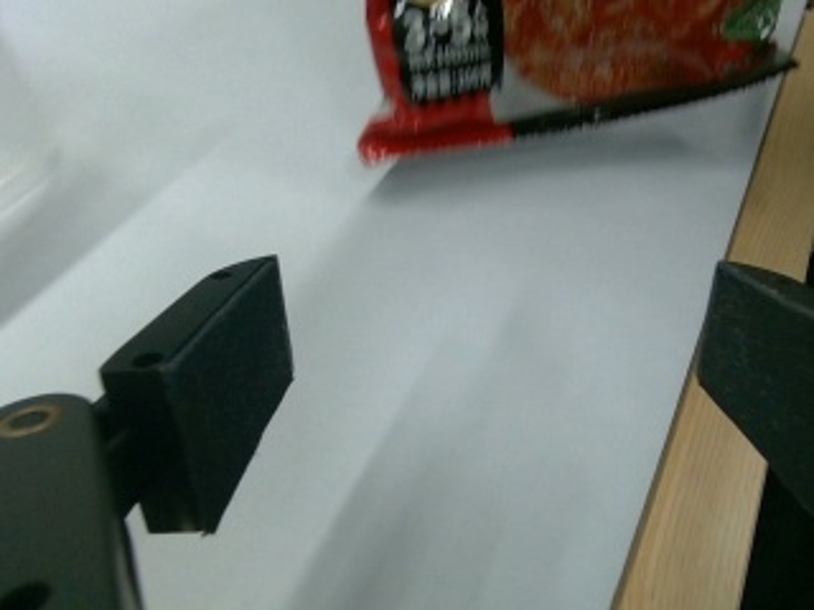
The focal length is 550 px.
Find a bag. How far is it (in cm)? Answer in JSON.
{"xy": [555, 64], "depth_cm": 18.9}
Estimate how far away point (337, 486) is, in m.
0.140
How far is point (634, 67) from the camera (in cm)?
19.5
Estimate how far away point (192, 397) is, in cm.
7.3
